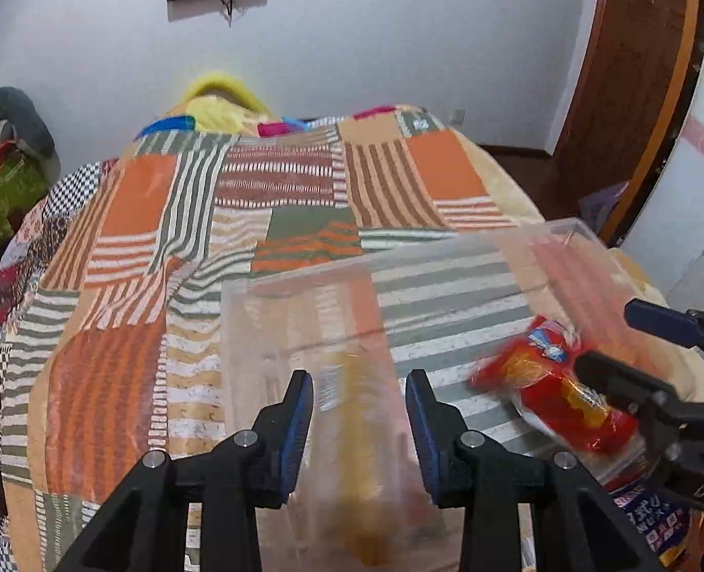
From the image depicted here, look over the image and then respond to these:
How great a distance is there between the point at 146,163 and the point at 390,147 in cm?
44.9

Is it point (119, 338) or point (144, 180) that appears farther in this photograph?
point (144, 180)

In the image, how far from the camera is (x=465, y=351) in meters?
0.207

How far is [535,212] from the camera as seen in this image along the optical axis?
450 mm

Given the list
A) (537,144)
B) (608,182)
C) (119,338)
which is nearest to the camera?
(119,338)

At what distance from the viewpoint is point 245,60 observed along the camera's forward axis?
3.405ft

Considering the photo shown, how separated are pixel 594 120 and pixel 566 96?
0.281 m

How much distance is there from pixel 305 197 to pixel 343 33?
3.798 ft

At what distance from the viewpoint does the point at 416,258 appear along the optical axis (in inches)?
10.53

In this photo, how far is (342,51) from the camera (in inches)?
44.44

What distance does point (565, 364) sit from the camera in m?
0.150

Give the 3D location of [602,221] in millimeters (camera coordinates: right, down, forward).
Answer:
(1240, -336, 1185)

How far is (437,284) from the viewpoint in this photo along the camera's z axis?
9.79 inches

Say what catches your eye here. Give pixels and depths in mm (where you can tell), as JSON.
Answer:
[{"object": "bin", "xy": [238, 327]}, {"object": "bed", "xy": [129, 253], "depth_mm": 380}]

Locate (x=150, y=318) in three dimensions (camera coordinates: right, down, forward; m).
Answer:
(-0.200, 0.030, 0.267)

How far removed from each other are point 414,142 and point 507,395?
48.8cm

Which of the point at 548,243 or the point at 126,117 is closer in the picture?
the point at 548,243

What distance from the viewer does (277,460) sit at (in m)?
0.068
